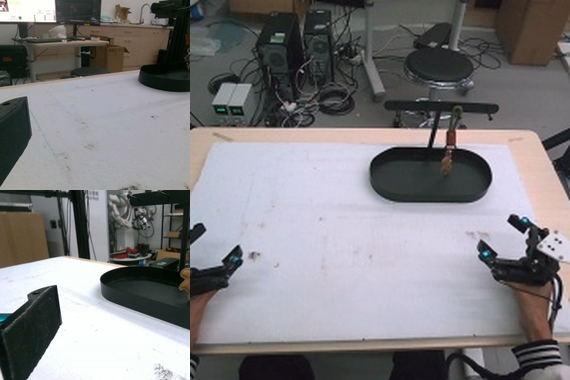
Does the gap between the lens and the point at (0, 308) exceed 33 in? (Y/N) N
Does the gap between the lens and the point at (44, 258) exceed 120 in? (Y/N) N
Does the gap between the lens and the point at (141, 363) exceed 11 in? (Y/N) N
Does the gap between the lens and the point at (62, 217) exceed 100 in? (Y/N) N
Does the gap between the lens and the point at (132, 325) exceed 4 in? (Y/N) Y
